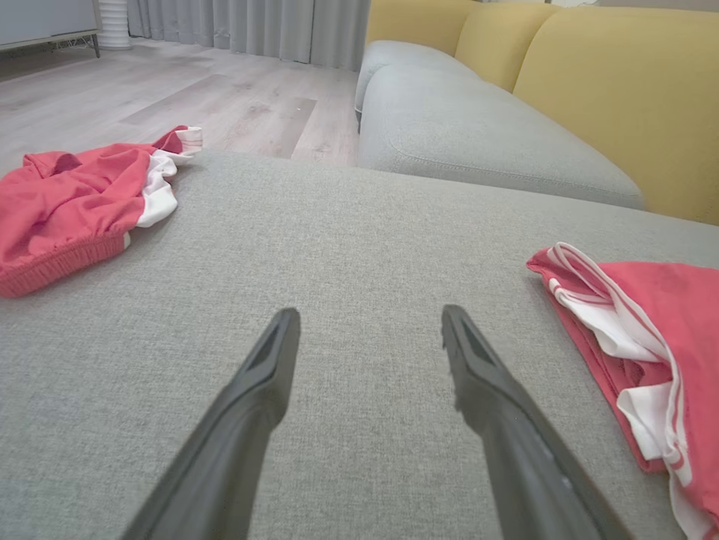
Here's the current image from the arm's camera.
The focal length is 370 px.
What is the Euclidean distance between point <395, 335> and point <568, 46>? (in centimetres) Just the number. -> 141.5
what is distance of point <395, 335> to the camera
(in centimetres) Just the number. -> 23.3
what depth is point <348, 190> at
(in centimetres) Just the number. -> 40.0
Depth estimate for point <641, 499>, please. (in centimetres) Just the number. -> 17.6
